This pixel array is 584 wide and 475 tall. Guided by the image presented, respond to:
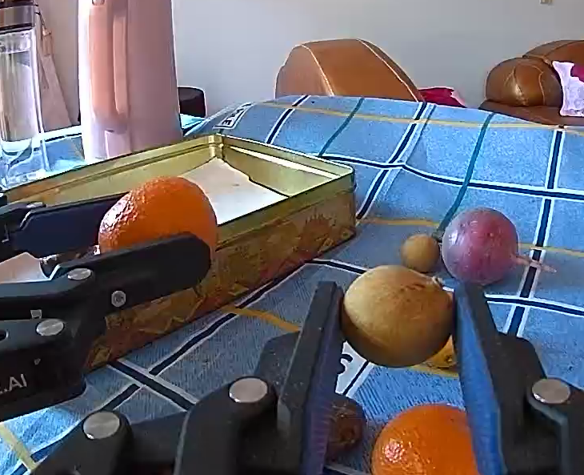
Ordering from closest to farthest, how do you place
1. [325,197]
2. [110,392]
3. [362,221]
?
[110,392], [325,197], [362,221]

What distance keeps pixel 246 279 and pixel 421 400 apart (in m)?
0.141

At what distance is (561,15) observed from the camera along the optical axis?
8.000 feet

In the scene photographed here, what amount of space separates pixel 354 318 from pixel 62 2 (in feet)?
9.340

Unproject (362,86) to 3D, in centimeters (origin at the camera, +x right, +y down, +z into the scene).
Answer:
(20.1, -44.2, 139.2)

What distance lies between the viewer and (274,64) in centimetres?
253.1

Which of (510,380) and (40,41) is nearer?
(510,380)

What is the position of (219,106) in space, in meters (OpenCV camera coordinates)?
(-0.411, -0.697, 2.614)

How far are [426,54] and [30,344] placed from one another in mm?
2764

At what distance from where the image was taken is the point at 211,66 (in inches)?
99.13

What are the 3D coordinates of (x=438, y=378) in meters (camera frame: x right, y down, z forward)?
(0.069, 0.071, 0.227)

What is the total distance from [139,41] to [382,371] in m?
0.465

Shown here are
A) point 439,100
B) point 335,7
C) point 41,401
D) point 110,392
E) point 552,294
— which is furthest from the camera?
point 335,7

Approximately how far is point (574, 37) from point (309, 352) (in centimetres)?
320.8

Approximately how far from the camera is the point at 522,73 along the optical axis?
232.0 centimetres

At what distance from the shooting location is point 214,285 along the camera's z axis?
11.64 inches

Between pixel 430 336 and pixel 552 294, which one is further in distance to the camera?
pixel 552 294

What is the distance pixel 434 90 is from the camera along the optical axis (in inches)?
83.46

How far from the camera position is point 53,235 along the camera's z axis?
17.8cm

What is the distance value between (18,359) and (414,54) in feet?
9.010

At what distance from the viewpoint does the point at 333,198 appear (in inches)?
13.92

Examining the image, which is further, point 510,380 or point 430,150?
point 430,150

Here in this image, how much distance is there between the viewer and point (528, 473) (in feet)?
0.199
